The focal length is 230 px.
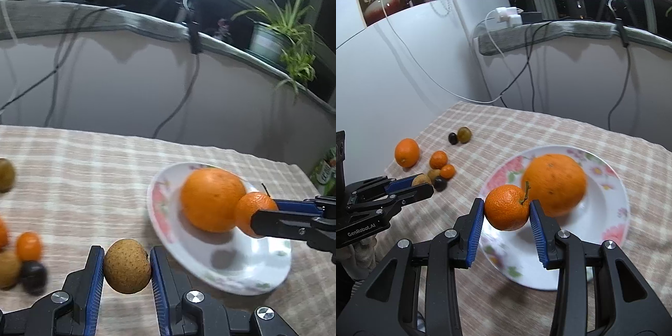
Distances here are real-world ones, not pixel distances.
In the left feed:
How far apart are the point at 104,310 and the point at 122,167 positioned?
18.9 cm

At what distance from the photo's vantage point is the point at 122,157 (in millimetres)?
319

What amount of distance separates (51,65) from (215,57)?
35.3 centimetres

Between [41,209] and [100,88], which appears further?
[100,88]

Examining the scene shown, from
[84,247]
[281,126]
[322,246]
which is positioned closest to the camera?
[322,246]

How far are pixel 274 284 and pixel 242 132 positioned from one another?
0.518 meters

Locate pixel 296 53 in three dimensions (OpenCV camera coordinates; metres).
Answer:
(0.324, -0.280, 0.456)

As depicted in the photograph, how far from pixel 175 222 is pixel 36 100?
401 millimetres

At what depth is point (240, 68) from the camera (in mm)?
520

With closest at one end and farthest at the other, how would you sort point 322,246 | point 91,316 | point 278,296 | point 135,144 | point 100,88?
point 91,316 → point 322,246 → point 278,296 → point 135,144 → point 100,88

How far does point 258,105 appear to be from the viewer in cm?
60.4

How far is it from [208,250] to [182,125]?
0.401 meters

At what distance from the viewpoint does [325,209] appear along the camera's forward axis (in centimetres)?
17.3

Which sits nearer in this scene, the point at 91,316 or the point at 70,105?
the point at 91,316

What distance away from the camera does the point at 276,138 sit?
702mm

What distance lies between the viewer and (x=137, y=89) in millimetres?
491

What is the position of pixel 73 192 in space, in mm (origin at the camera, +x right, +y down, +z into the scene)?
(-102, 26, 236)

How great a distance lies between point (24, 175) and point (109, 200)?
104mm

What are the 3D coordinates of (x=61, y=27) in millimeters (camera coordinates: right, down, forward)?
(-186, -275, 351)

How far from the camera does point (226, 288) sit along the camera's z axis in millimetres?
166

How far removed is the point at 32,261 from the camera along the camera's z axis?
0.143 metres

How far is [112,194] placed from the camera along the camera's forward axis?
256 mm
